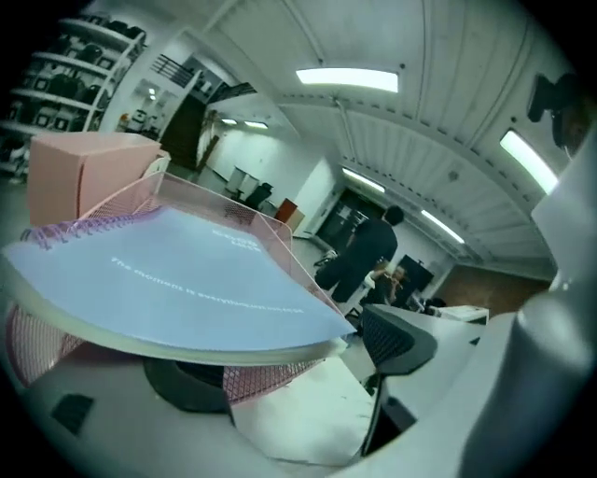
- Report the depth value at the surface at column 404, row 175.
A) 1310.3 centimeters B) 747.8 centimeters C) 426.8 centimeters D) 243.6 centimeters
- D
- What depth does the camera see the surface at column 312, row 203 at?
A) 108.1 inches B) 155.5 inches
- B
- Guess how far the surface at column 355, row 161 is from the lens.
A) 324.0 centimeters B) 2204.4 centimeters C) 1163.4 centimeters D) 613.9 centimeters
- A
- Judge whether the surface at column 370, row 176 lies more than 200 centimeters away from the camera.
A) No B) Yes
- B
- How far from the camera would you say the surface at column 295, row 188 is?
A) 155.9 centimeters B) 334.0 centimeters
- B
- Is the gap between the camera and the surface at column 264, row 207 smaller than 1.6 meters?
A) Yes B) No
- B
